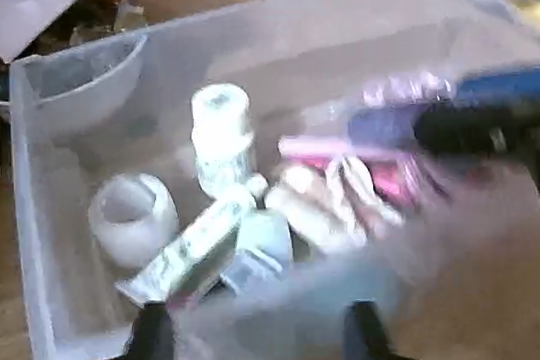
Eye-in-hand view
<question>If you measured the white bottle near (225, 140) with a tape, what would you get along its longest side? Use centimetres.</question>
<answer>4.8</answer>
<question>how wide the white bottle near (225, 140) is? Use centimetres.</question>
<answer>2.8</answer>
